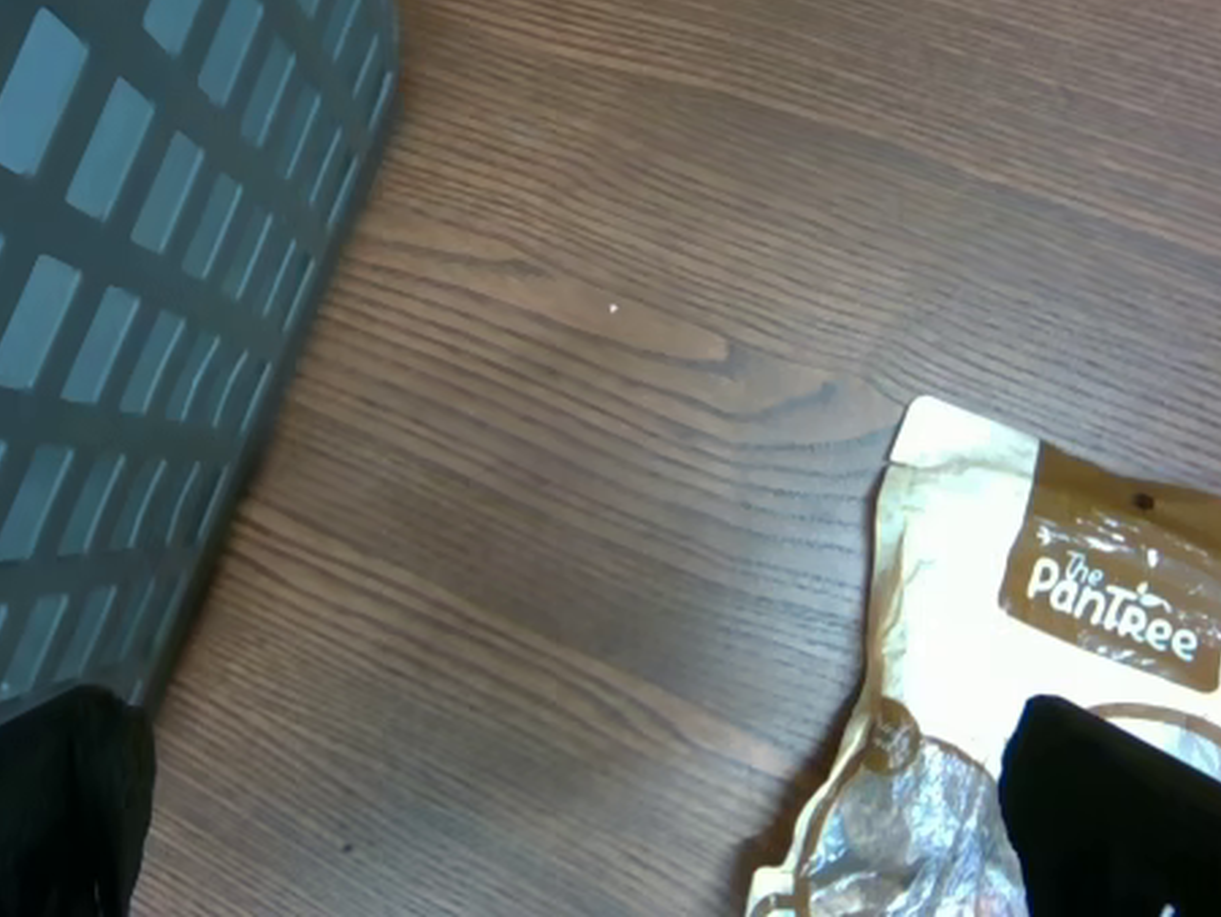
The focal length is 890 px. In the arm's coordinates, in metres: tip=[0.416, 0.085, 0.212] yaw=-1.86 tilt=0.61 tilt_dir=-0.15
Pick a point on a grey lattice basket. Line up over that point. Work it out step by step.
Grey lattice basket: pixel (33, 134)
Where the gripper would land: (612, 616)
Offset right in the picture ≈ -0.095 m
Offset up in the picture ≈ 0.092 m
Picture right, in the arm's axes = (cos(yaw), sin(yaw)) = (cos(-1.86), sin(-1.86)) = (-0.285, -0.958)
Picture up, in the arm's axes = (-sin(yaw), cos(yaw)) = (0.958, -0.285)
Move = offset right × picture right + offset up × picture up = -0.095 × (-0.285, -0.958) + 0.092 × (0.958, -0.285) = (0.115, 0.065) m
Goal = tip + move = (0.416, 0.085) + (0.115, 0.065) = (0.531, 0.150) m
Distance to move = √(0.115² + 0.065²) = 0.132 m
Lined up already (within 0.02 m)? 0.132 ≥ 0.02, so no
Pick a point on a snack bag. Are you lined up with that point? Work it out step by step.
Snack bag: pixel (1089, 587)
Where the gripper would land: (612, 616)
Offset right in the picture ≈ 0.150 m
Offset up in the picture ≈ 0.012 m
Picture right, in the arm's axes = (cos(yaw), sin(yaw)) = (cos(-1.86), sin(-1.86)) = (-0.285, -0.958)
Picture up, in the arm's axes = (-sin(yaw), cos(yaw)) = (0.958, -0.285)
Move = offset right × picture right + offset up × picture up = 0.150 × (-0.285, -0.958) + 0.012 × (0.958, -0.285) = (-0.031, -0.147) m
Goal = tip + move = (0.416, 0.085) + (-0.031, -0.147) = (0.385, -0.062) m
Distance to move = √((-0.031)² + (-0.147)²) = 0.150 m
Lined up (within 0.02 m)? 0.150 ≥ 0.02, so no
